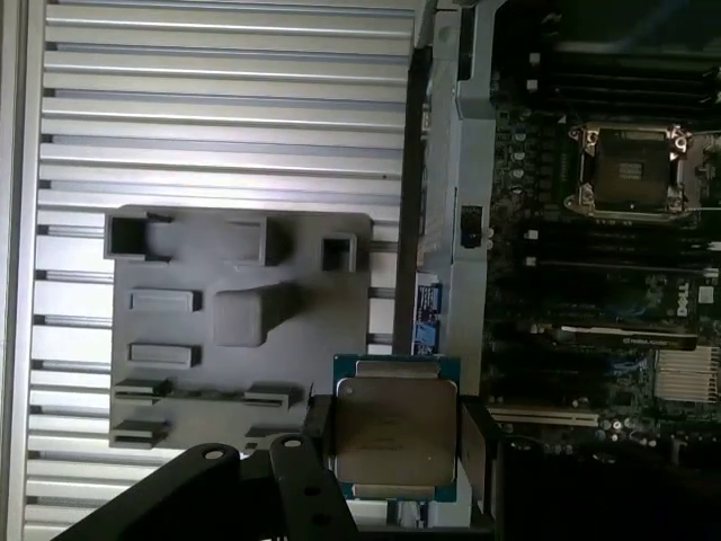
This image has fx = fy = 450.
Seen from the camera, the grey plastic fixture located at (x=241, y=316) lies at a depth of 238 millimeters.
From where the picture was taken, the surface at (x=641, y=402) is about 357 millimeters away.
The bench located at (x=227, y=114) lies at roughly 382 millimeters from the camera.
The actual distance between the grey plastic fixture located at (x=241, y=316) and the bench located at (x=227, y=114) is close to 221 millimeters.
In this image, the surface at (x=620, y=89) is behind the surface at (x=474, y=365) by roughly 142 millimeters.
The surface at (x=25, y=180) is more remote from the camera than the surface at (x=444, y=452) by 230 millimeters.
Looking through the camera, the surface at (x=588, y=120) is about 352 millimeters away.
